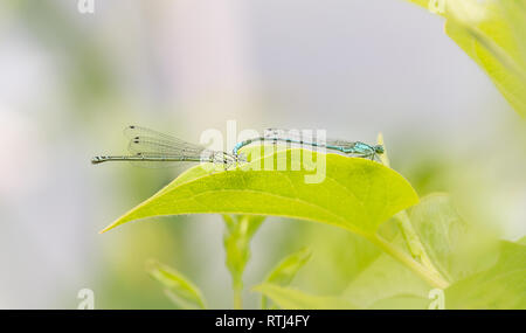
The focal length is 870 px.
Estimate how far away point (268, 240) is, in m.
0.237
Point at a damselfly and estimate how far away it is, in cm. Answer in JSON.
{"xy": [165, 150], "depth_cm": 20.4}
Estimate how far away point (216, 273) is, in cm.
25.0
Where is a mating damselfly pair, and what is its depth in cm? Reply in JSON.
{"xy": [196, 153], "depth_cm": 18.8}
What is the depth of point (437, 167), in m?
0.216
